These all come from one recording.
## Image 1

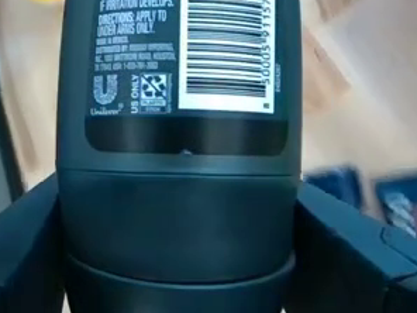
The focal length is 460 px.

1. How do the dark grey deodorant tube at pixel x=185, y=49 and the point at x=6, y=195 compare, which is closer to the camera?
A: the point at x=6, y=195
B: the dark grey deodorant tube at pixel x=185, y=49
B
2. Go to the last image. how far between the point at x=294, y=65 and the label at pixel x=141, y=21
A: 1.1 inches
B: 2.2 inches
A
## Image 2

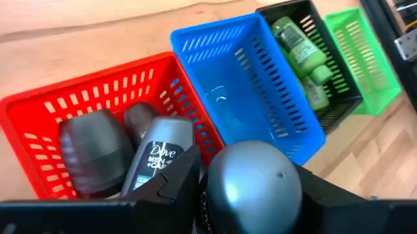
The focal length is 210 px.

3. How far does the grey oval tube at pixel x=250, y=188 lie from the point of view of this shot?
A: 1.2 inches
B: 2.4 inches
B
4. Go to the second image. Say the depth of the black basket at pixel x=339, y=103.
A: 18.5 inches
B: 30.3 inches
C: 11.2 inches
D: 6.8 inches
C
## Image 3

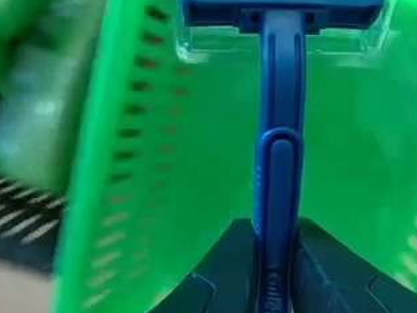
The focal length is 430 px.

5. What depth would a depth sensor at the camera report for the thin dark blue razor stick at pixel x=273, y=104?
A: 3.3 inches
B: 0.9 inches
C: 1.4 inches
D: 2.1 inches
A
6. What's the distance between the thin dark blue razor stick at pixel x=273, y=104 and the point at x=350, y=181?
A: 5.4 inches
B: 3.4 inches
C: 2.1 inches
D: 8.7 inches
B
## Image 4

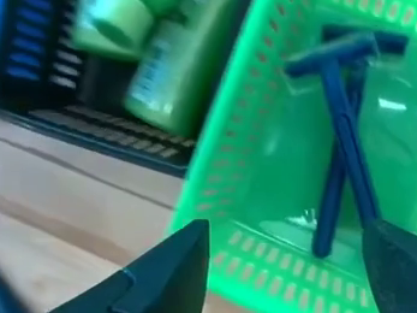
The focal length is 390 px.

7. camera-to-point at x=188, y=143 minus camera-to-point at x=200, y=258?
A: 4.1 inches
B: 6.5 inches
A
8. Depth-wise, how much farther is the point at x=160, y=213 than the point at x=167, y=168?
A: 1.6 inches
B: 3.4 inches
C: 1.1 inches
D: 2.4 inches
D
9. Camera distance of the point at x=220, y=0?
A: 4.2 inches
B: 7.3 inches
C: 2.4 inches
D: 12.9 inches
B
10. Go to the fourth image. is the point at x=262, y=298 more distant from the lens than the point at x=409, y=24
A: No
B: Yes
A
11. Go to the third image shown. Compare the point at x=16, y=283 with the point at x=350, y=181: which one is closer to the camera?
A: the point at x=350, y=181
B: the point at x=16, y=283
A
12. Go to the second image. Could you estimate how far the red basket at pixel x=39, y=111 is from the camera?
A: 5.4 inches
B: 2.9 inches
A
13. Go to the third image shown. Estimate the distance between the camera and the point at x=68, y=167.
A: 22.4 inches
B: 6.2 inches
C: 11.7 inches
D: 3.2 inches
B
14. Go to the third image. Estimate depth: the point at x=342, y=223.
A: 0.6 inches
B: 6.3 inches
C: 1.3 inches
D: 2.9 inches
B
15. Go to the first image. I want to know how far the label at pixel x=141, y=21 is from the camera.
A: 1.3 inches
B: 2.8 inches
B
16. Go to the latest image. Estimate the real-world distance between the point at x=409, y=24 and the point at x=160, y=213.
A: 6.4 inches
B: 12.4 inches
A
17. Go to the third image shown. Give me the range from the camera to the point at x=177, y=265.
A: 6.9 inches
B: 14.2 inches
A
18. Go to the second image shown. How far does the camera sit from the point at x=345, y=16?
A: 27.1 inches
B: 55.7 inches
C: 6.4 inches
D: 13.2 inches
D
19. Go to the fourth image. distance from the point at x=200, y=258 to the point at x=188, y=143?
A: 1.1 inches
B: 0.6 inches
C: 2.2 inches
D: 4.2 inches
D
